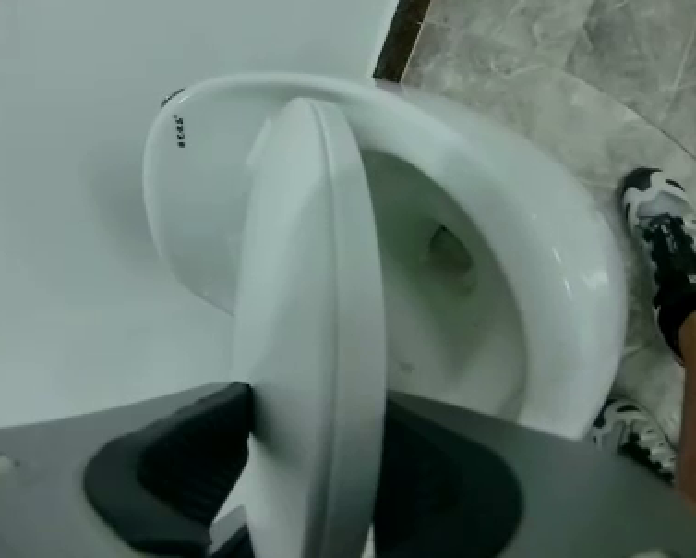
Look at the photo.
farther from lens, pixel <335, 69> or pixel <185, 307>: pixel <185, 307>
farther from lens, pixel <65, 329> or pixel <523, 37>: pixel <65, 329>
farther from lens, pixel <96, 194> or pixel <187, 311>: pixel <187, 311>
